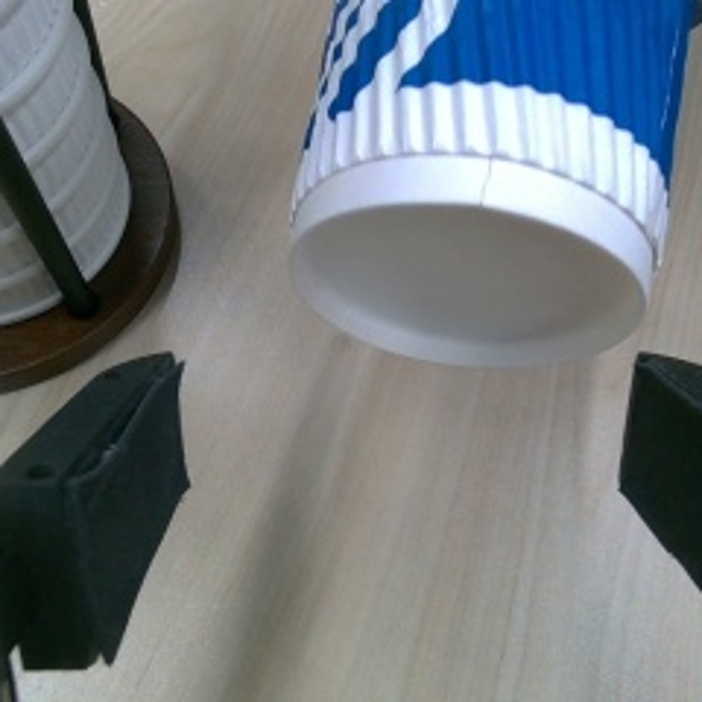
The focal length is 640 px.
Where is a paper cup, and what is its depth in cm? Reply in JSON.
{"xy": [481, 217], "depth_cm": 7.8}
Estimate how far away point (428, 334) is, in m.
0.113
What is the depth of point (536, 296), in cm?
9.5
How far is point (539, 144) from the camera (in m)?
0.077
